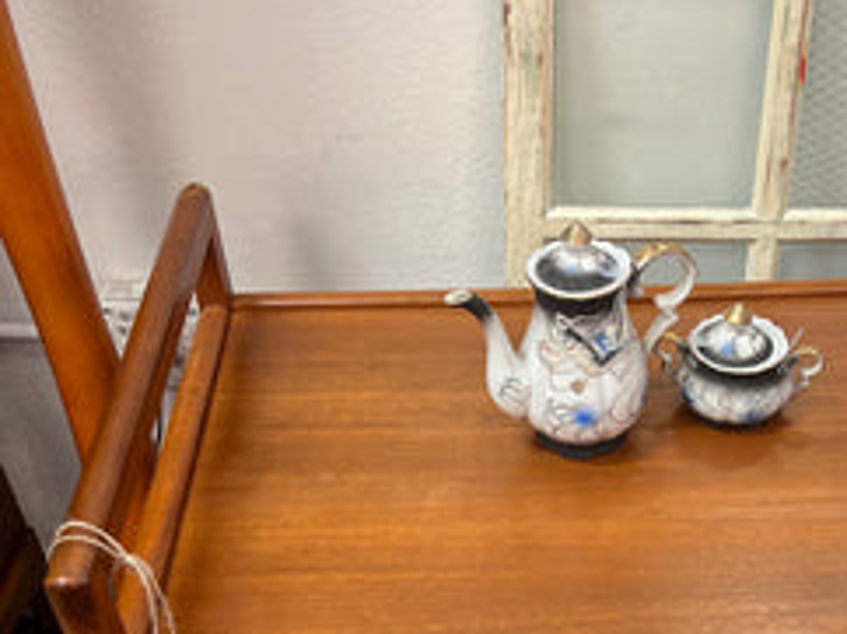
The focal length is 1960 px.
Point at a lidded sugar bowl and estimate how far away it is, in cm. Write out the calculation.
Position in the image: (740, 366)
Edge pixels: (663, 362), (820, 369)
Size in pixels = sqrt((820 - 663)**2 + (369 - 362)**2) = 157 px
Physical size ~ 11.9 cm
Depth = focal length * physical size / size in pixels = 1960 * 11.9 / 157 = 148.6 cm
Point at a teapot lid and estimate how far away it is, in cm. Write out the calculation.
Position in the image: (579, 264)
Edge pixels: (530, 264), (628, 264)
Size in pixels = 628 - 530 = 98 px
Physical size ~ 7.1 cm
Depth = focal length * physical size / size in pixels = 1960 * 7.1 / 98 = 142.0 cm
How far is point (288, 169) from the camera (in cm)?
169.8
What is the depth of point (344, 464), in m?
1.455
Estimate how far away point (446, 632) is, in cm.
132.7
